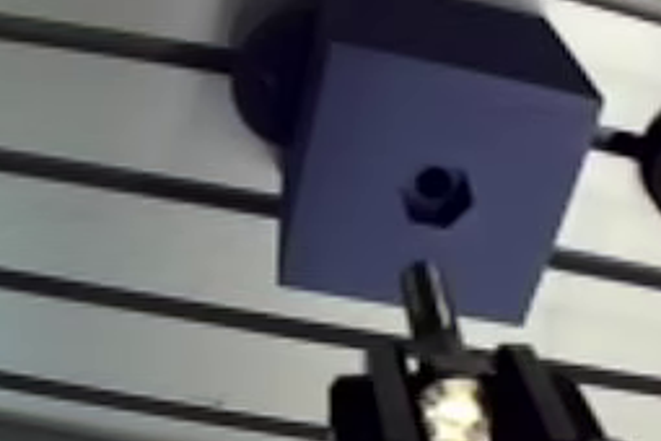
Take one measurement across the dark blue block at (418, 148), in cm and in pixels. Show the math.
Physical size ≈ 7.8 cm
Edges: (296, 128), (577, 175)
Apparent size = √((577 - 296)² + (175 - 128)²) = 285 px
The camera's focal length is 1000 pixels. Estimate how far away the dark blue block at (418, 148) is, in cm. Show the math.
Distance = focal length · physical size / apparent size = 1000 · 7.8 / 285 = 27.4 cm
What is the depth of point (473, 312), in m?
0.286
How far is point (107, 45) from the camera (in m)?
0.323
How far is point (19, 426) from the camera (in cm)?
40.9
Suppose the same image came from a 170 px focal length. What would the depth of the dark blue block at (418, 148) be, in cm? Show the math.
Distance = focal length · physical size / apparent size = 170 · 7.8 / 285 = 4.7 cm
